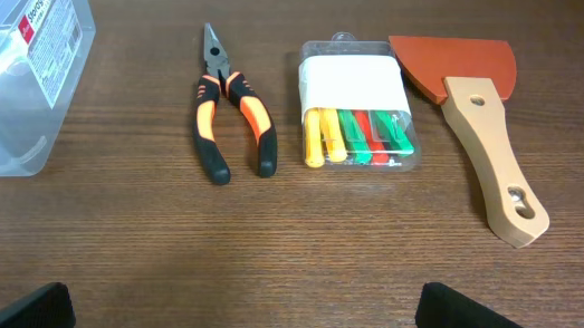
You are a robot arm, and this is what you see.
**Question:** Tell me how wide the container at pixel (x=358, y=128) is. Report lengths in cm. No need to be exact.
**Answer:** Close to 7 cm.

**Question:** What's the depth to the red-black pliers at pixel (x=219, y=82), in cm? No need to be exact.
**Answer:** About 28 cm from the camera.

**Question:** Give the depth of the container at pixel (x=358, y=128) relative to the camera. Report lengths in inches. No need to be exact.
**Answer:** 9 in or so.

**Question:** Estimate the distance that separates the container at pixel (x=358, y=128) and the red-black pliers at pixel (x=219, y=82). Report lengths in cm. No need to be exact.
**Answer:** Straight line: 11 cm.

